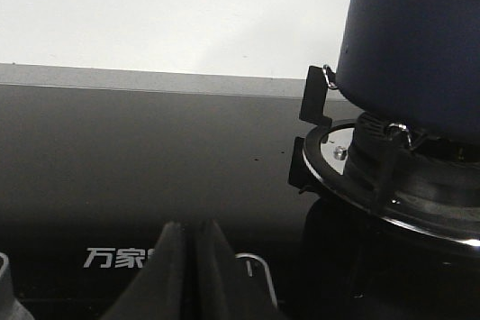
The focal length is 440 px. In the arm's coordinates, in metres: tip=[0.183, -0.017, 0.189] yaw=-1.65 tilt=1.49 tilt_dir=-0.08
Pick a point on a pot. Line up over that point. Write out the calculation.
Pot: at (412, 52)
Spot straight below the gripper: below the picture
Gap right in the picture ≈ 0.127 m
Gap up in the picture ≈ 0.157 m
Picture right, in the arm's axes = (cos(yaw), sin(yaw)) = (cos(-1.65), sin(-1.65)) = (-0.079, -0.997)
Picture up, in the arm's axes = (-sin(yaw), cos(yaw)) = (0.997, -0.079)
Move = gap right · picture right + gap up · picture up = 0.127 · (-0.079, -0.997) + 0.157 · (0.997, -0.079) = (0.146, -0.139) m
Target = tip + move = (0.183, -0.017) + (0.146, -0.139) = (0.329, -0.156) m
Distance to move = √(0.146² + (-0.139)²) = 0.202 m
Lined up before moving (within 0.02 m)? 0.202 ≥ 0.02, so no
